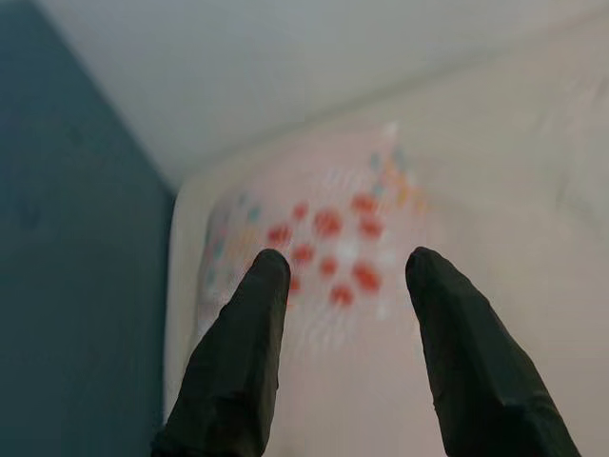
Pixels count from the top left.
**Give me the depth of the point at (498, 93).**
792 mm.

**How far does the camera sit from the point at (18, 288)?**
382 mm.

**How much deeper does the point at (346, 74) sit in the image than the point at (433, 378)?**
779 mm.

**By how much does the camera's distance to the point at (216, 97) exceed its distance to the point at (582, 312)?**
413 mm.

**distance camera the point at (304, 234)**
419 mm.

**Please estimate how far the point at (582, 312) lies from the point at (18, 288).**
584 mm.

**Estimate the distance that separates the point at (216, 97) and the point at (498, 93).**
584 mm.

